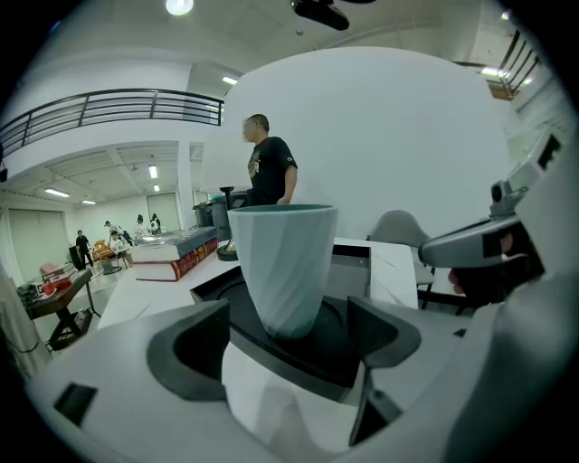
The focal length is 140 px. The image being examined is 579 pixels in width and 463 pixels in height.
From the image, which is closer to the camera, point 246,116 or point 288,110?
point 288,110

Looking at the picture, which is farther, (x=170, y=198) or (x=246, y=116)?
(x=170, y=198)

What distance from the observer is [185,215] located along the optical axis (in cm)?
221.8

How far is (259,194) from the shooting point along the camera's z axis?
95.7 centimetres

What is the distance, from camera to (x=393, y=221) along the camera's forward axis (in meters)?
0.97

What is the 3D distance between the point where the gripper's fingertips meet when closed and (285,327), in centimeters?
3.6

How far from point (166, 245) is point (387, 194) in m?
1.42

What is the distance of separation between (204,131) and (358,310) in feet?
11.51

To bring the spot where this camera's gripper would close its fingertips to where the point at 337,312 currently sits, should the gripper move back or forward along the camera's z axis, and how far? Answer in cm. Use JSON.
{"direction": "forward", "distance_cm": 3.9}

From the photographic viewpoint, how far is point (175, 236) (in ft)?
1.11

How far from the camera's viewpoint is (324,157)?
130.6 centimetres

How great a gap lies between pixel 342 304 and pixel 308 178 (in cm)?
149.4

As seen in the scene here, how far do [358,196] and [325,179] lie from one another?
1.287ft

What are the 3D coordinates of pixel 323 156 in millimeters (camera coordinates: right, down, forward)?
(346, -796, 1307)

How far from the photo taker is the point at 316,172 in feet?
4.60

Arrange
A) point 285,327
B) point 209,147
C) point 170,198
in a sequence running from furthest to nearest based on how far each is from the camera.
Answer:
point 170,198
point 209,147
point 285,327

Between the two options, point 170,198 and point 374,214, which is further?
point 170,198

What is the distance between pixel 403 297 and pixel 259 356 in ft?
0.73

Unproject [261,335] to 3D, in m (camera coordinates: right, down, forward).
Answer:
(-0.030, 0.110, 0.125)

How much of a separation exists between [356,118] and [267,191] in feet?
3.67

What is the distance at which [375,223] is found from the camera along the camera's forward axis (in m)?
1.14

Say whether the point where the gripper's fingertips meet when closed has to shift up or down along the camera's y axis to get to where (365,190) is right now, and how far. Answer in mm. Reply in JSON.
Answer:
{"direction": "up", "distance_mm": 443}

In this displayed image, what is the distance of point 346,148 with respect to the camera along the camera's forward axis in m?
1.14

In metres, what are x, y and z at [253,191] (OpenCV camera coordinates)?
(-0.269, -0.305, 0.964)

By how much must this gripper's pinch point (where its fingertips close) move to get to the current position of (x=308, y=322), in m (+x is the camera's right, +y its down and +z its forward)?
(0.010, 0.033, 0.007)

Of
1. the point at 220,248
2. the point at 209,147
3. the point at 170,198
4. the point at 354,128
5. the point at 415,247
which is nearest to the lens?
the point at 209,147

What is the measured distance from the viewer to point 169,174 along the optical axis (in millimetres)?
3335
